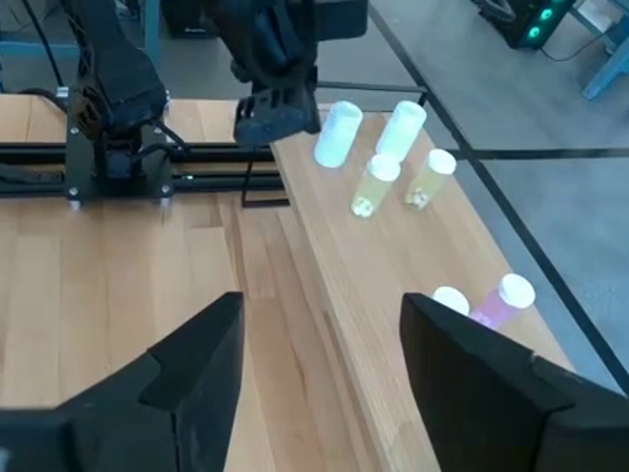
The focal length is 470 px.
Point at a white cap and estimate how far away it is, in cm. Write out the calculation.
Location: (517, 293)
Edges: (502, 277), (530, 305)
Apparent size = √((530 - 502)² + (305 - 277)²) = 40 px
Real size ≈ 2.9 cm
Distance = focal length · real size / apparent size = 470 · 2.9 / 40 = 34.1 cm
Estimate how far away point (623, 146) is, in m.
2.665
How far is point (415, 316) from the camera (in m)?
0.096
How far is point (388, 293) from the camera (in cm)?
40.7
